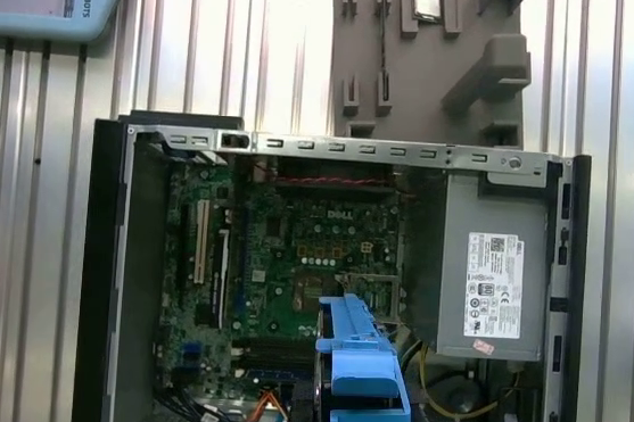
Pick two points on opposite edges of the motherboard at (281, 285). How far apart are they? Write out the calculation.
Actual size ≈ 24.5 cm
Edge pixels: (164, 276), (401, 296)
Size in the image = √((401 − 164)² + (296 − 276)²) = 238 px
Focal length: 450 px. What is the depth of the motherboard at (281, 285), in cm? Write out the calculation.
Depth = focal length × actual size / size in the image = 450 × 24.5 / 238 = 46.3 cm
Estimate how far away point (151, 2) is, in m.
0.50
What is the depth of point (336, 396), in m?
0.13
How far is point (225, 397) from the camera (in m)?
0.47
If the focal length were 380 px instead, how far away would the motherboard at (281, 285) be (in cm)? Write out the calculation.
Depth = focal length × actual size / size in the image = 380 × 24.5 / 238 = 39.1 cm
